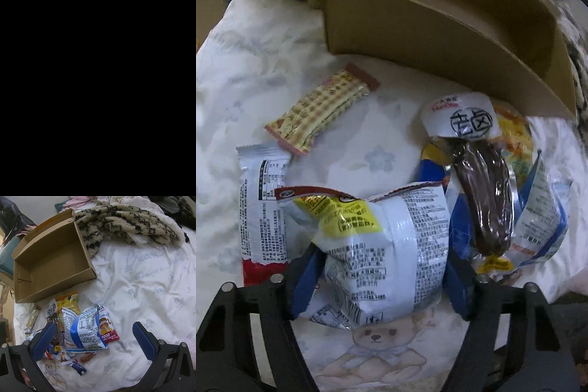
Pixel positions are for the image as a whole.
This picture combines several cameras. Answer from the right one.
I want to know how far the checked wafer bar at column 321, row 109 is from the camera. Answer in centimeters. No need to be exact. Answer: 11
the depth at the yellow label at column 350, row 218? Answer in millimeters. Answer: 69
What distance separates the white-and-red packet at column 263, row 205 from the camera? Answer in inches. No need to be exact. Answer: 4
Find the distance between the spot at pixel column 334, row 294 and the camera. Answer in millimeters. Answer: 79
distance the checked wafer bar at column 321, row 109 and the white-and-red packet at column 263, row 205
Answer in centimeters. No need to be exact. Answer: 8
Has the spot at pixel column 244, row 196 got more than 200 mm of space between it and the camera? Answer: no
